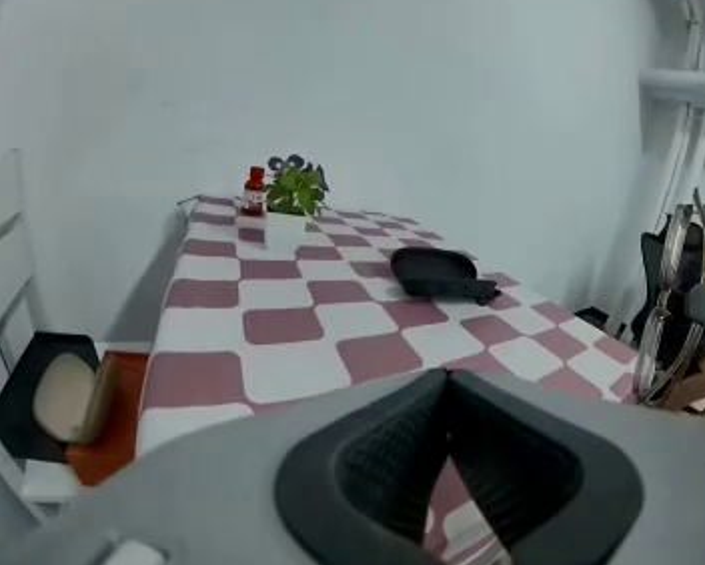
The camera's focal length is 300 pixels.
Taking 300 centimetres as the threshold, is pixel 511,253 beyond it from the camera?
no
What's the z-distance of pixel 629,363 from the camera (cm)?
That's 32.3 centimetres.
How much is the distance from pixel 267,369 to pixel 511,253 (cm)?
About 136.7 centimetres.
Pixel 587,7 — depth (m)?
Depth: 0.791 metres.
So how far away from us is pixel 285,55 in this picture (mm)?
Around 648 millimetres.
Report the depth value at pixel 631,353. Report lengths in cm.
It's roughly 34.8 centimetres from the lens.
